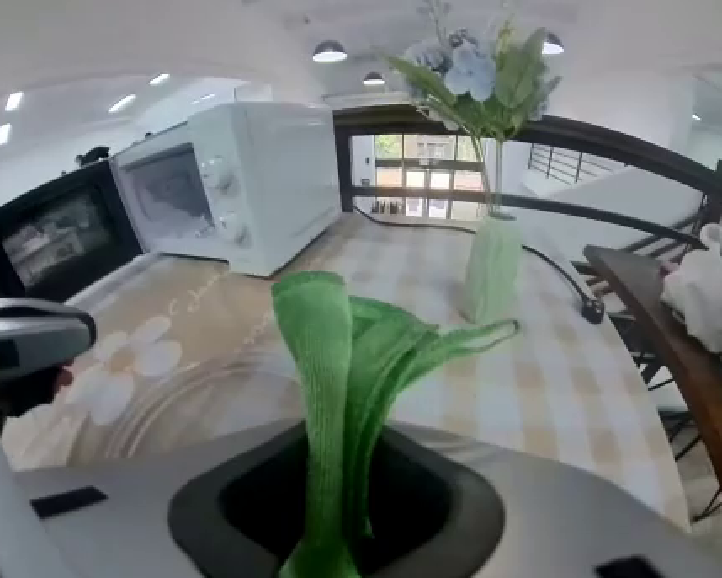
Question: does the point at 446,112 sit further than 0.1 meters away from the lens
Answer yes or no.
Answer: yes

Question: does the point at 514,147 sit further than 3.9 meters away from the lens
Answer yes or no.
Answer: yes

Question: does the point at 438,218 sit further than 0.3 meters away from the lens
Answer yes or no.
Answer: yes

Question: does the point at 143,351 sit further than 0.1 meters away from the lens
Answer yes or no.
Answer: yes

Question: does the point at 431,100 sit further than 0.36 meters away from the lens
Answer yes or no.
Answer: no

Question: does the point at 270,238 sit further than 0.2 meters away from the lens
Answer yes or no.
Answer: yes

